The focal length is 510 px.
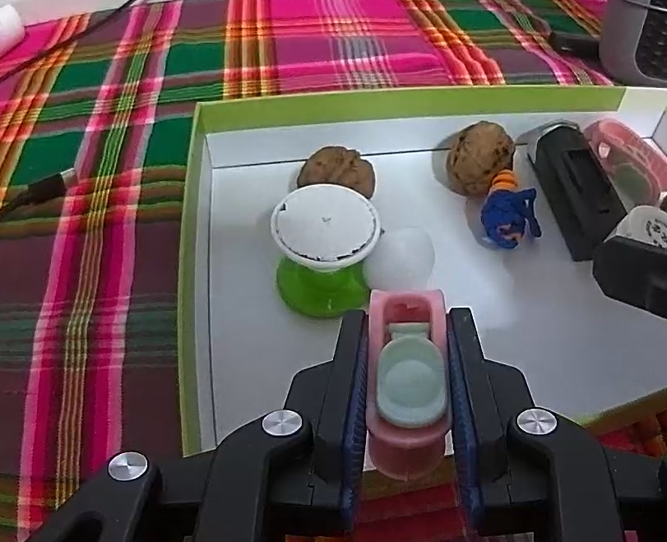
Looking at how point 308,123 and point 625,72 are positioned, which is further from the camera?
point 625,72

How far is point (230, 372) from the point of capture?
15.7 cm

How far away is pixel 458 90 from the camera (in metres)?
0.20

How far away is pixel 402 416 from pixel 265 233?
109mm

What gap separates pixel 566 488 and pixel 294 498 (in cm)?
4.0

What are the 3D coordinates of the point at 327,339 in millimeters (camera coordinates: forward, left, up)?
(166, 2, -22)

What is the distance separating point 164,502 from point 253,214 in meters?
0.14

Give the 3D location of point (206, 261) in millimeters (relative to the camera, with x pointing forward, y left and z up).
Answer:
(175, 45, 2)

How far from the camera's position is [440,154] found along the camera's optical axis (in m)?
0.22

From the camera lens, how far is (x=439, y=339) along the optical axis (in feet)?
0.36

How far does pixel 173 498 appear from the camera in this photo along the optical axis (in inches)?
2.85

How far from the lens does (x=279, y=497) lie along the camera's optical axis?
0.07 m

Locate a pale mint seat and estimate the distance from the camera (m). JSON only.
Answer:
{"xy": [408, 377], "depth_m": 0.101}

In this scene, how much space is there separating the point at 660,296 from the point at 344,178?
0.11m

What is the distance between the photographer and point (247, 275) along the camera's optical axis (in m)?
0.18

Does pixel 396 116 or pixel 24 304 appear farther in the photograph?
pixel 396 116

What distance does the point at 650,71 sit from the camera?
24.1cm

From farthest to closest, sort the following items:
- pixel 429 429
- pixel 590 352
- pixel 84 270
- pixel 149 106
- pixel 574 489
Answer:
pixel 149 106, pixel 84 270, pixel 590 352, pixel 429 429, pixel 574 489
